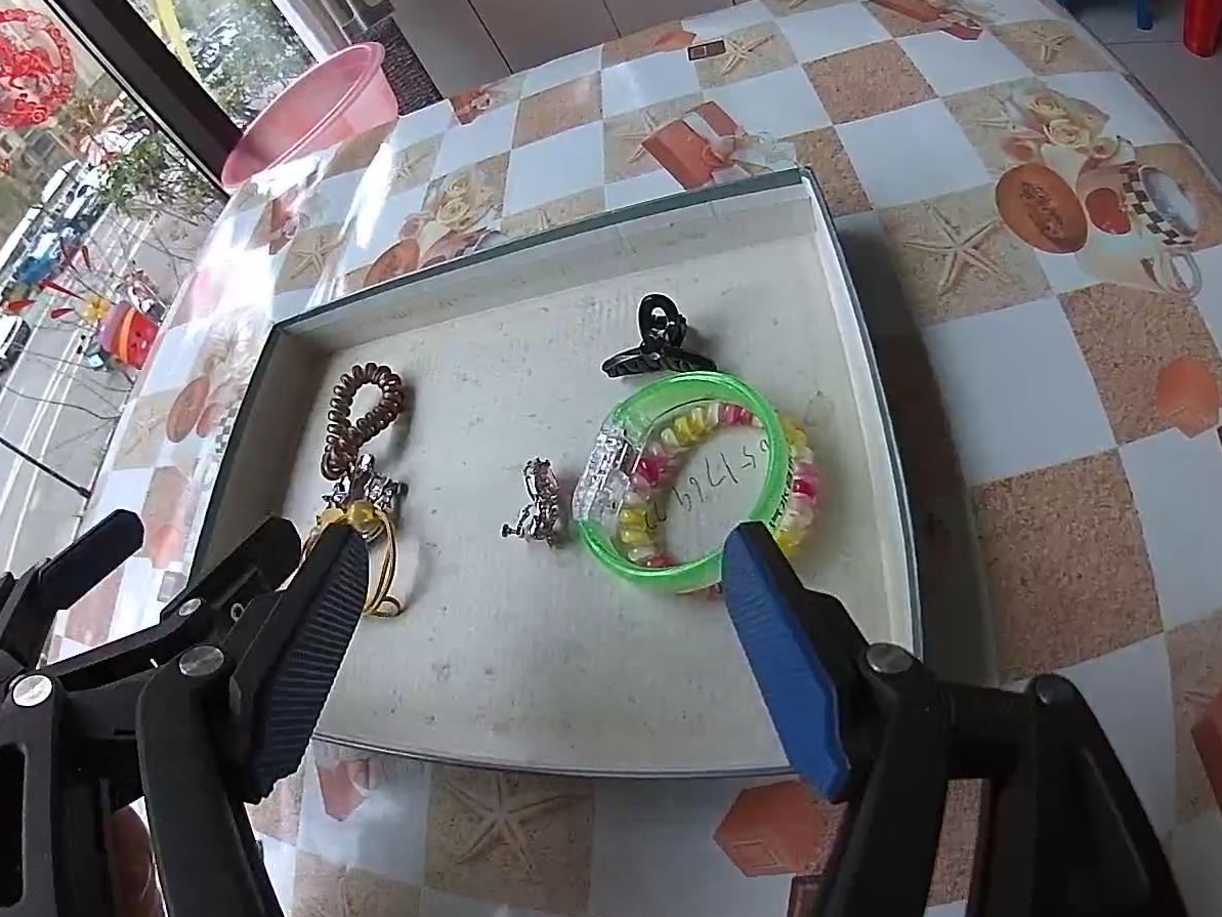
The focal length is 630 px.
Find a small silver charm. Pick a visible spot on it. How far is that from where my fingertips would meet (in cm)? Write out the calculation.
Where the fingertips would meet: at (547, 547), depth ~ 12.9 cm
Small silver charm: at (545, 517), depth ~ 22.3 cm
Ahead = object depth - fingertip depth = 22.3 - 12.9 = 9.4 cm
Right of the fingertips ~ 0.0 cm
Down from the fingertips ~ 1.5 cm
Distance = sqrt(ahead**2 + right**2 + down**2) = sqrt(9.4**2 + 0.0**2 + 1.5**2) = 9.5 cm
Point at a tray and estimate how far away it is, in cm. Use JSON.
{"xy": [521, 657], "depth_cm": 20.3}
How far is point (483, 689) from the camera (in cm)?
20.3
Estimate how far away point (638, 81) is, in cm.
37.6
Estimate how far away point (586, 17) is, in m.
1.32
